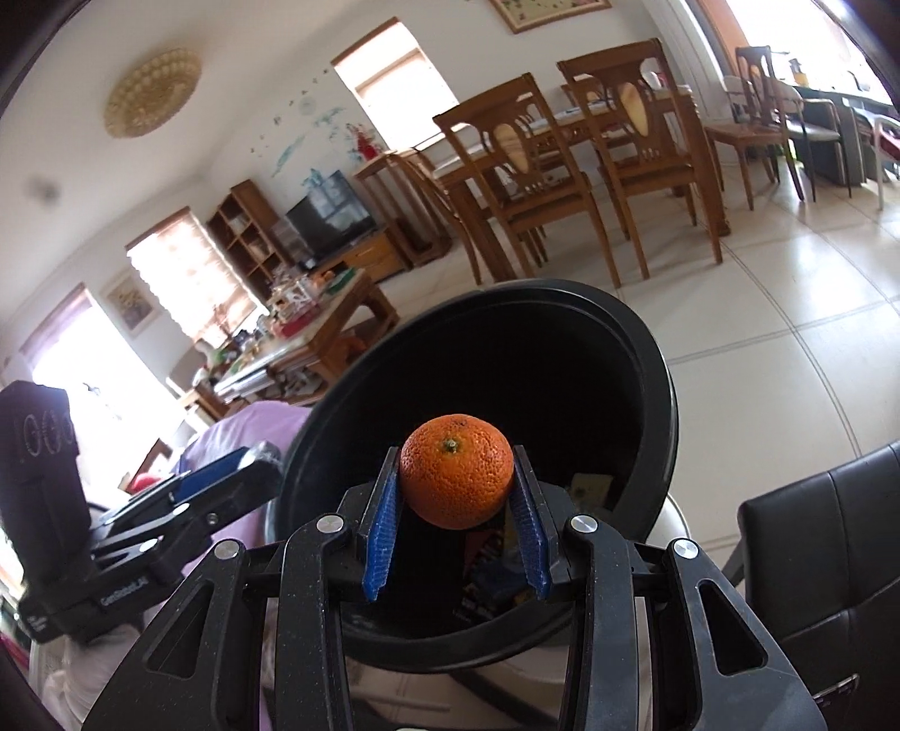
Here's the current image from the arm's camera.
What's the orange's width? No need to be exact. Roughly 0.04m.
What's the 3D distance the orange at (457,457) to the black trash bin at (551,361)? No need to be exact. About 0.19m apart.
